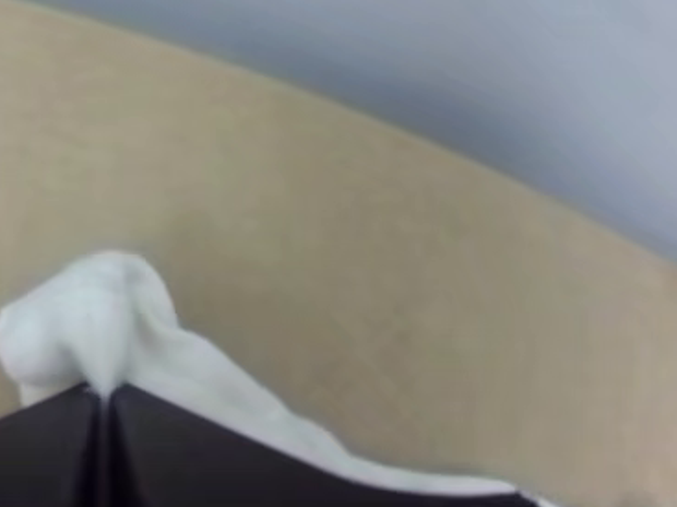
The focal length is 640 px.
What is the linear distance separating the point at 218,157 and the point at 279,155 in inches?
0.91

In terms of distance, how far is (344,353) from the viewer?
204 mm

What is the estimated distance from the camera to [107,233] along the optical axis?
0.179 metres

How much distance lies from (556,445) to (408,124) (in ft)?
0.498

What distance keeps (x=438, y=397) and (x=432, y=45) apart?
5.27 inches

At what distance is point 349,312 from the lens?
21.1 cm

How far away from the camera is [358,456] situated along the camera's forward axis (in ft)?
0.634

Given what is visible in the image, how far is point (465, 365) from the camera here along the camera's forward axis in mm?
228

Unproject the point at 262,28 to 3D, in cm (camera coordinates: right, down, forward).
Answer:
(-2.6, -8.7, 23.7)

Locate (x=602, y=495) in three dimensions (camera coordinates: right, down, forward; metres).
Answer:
(0.122, 0.099, 0.245)

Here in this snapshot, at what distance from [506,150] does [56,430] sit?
0.271 metres

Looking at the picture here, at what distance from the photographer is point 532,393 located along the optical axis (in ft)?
0.790

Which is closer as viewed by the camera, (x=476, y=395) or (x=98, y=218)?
(x=98, y=218)

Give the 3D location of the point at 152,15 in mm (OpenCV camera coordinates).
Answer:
(-68, -93, 227)

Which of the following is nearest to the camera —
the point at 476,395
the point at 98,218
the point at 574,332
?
the point at 98,218

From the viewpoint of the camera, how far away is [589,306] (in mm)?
277

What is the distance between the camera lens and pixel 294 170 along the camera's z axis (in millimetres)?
221

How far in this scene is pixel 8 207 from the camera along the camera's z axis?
167 mm

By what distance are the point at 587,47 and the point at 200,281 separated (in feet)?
0.616

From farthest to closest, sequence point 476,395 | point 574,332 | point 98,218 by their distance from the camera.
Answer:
point 574,332 > point 476,395 > point 98,218

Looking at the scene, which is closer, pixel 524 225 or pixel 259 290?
pixel 259 290

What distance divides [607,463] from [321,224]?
0.546 ft
